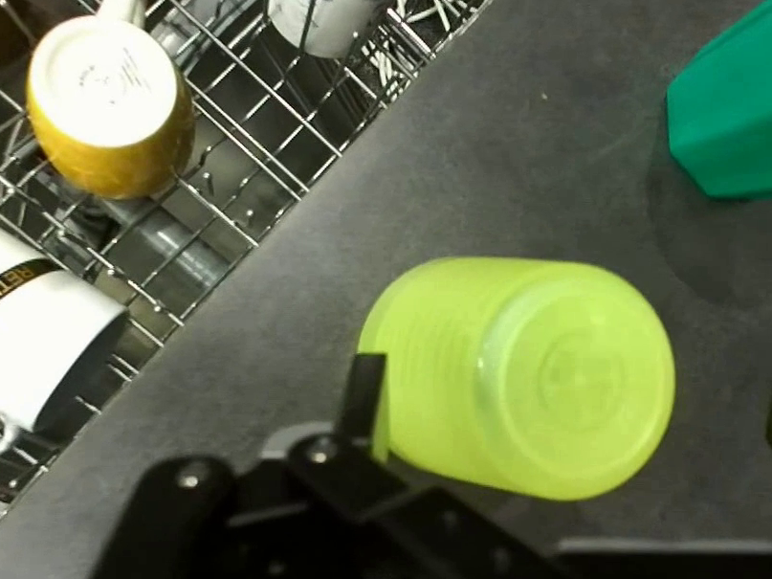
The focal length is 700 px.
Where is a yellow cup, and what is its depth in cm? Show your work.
Location: (110, 101)
Opposite edges: (32, 126), (175, 67)
Span in pixels = sqrt((175 - 32)**2 + (126 - 67)**2) = 155 px
Physical span ~ 7.5 cm
Depth = focal length * physical span / span in pixels = 700 * 7.5 / 155 = 33.9 cm
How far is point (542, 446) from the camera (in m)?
0.158
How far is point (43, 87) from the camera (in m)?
0.332
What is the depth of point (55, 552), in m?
0.206
